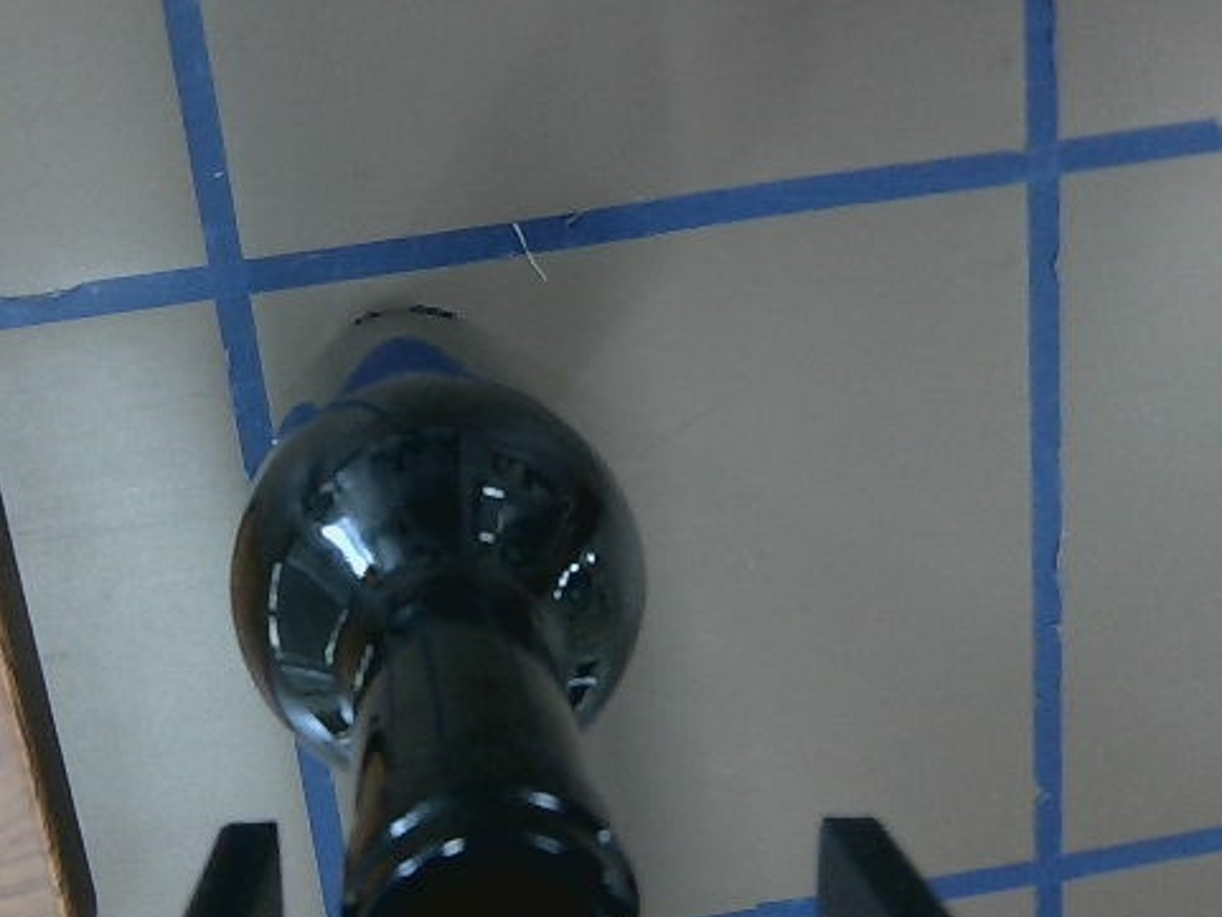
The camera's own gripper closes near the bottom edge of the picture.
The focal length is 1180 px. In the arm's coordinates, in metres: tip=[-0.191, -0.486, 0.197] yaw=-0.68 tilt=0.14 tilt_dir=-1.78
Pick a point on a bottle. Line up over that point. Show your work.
Bottle: pixel (438, 572)
Going straight down, the gripper lands at: (452, 490)
Offset right in the image ≈ -0.013 m
Offset up in the image ≈ 0.036 m, ignoring height (the point only appears below the landing spot because of the viewpoint)
Image right, in the arm's axes = (cos(yaw), sin(yaw)) = (cos(-0.68), sin(-0.68)) = (0.778, -0.629)
Image up, in the arm's axes = (-sin(yaw), cos(yaw)) = (0.629, 0.778)
Move = offset right * image right + offset up * image up = -0.013 * (0.778, -0.629) + 0.036 * (0.629, 0.778) = (0.013, 0.036) m
Target = tip + move = (-0.191, -0.486) + (0.013, 0.036) = (-0.178, -0.450) m
Length of the move = sqrt(0.013^2 + 0.036^2) = 0.038 m
Lined up before the move (within 0.02 m)? 0.038 >= 0.02, so no
